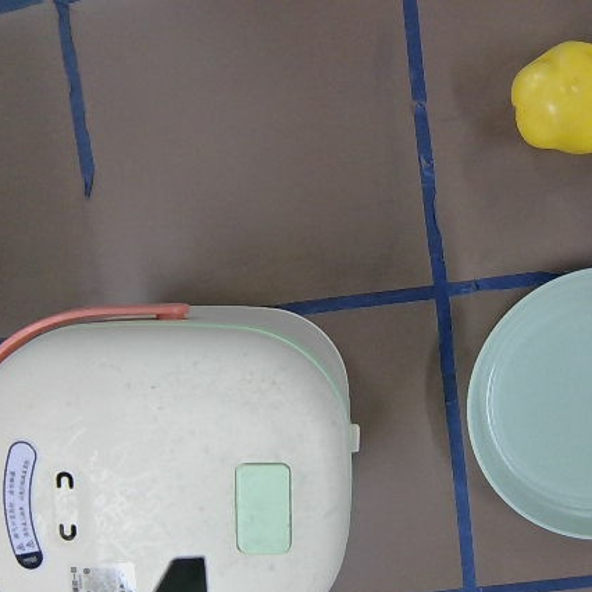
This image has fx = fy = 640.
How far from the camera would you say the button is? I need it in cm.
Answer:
30.2
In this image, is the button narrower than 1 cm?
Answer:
no
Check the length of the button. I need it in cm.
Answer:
4.4
